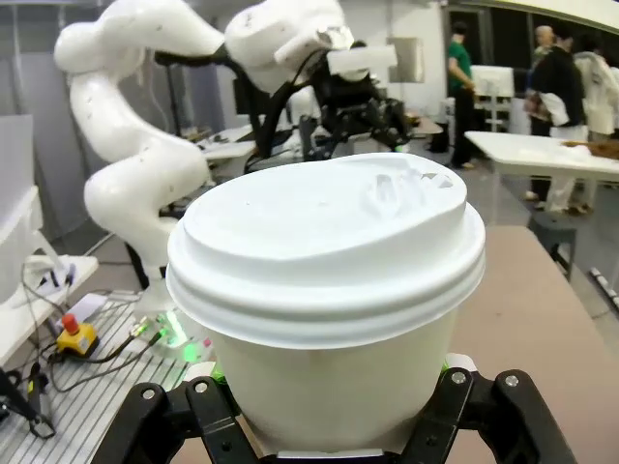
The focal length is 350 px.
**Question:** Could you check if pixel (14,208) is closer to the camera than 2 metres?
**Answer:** yes

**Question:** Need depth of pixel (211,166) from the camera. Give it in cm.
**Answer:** The depth is 222 centimetres.

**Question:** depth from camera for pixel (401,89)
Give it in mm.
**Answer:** About 5563 millimetres from the camera.

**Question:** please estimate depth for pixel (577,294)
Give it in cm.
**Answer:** 175 centimetres, roughly.

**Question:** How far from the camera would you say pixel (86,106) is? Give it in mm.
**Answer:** The depth is 514 millimetres.

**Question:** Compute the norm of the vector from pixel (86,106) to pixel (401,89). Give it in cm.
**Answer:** ~592 centimetres

